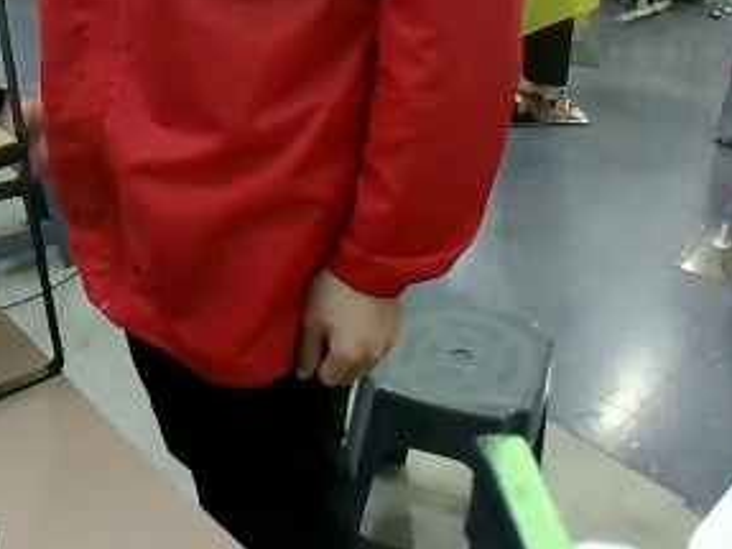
Query: quick check: the point at (184, 180) or the point at (564, 190) closer to cam?
(A) the point at (564, 190)
(B) the point at (184, 180)
Result: B
Query: Is the point at (256, 11) less than 70 cm from the camera?
(A) Yes
(B) No
Result: A
Query: I need to know which is nearer the camera, the point at (77, 54) or the point at (633, 144).
(A) the point at (633, 144)
(B) the point at (77, 54)
Result: B
Query: Say whether the point at (100, 343) is located less than 100 cm from the camera that shot this.
(A) No
(B) Yes
Result: A
Query: From this vantage point, how far off is the point at (373, 162)?
(A) 58 cm
(B) 22 cm
(C) 14 cm
(D) 36 cm
Result: A
